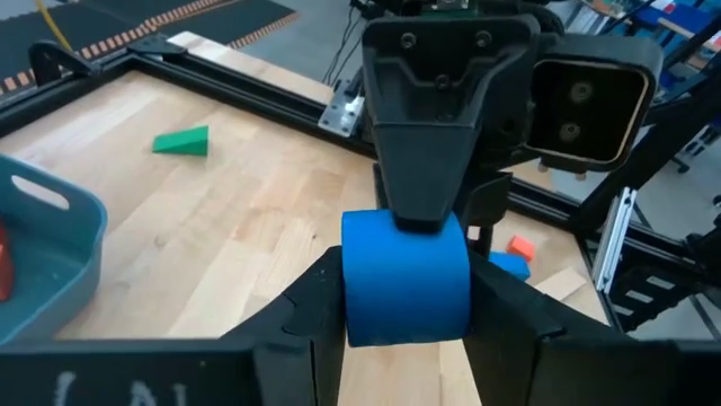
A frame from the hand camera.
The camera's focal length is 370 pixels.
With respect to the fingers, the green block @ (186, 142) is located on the left.
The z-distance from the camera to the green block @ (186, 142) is 42.7 cm.
